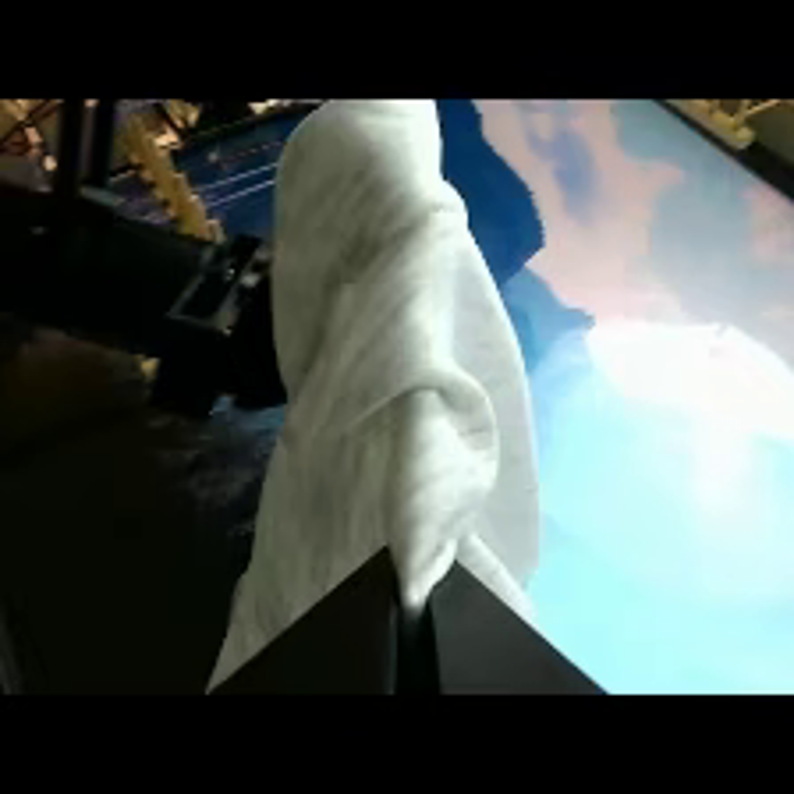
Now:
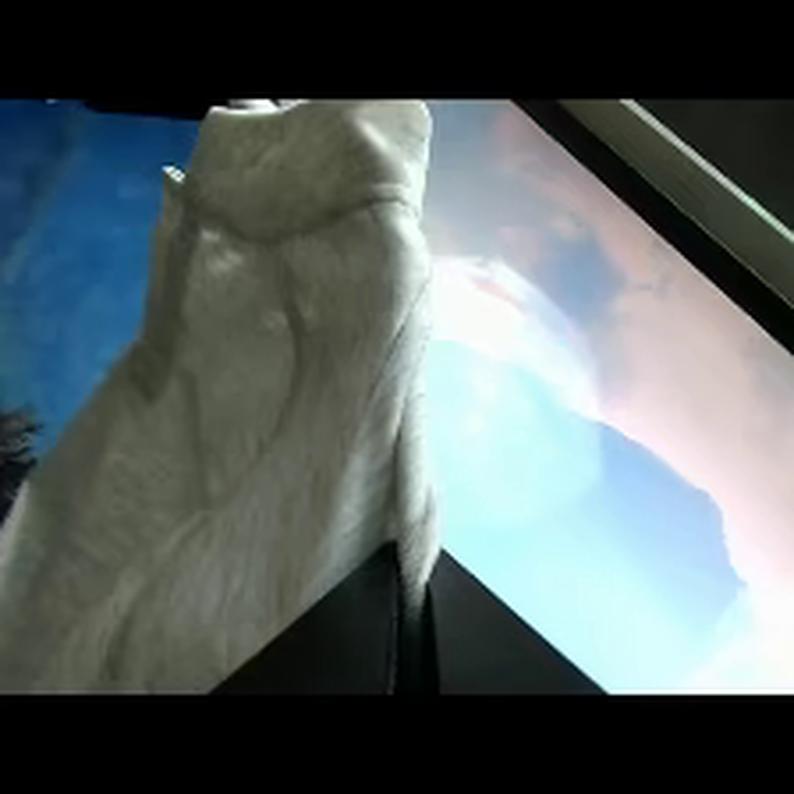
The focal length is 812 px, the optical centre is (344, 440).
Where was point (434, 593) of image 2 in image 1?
on the gripper
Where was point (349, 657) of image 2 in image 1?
on the gripper
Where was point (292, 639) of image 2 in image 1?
on the gripper
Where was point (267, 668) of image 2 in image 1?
on the gripper
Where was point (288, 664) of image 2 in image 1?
on the gripper
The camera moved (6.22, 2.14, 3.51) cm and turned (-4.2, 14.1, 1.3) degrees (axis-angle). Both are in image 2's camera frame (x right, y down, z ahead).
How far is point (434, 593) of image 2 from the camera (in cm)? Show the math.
Match in image 1: it moves with the camera, so can't triangulate
Depth by eye ~ 13.9 cm
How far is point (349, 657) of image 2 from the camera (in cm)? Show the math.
Match in image 1: it moves with the camera, so can't triangulate
Depth by eye ~ 11.3 cm
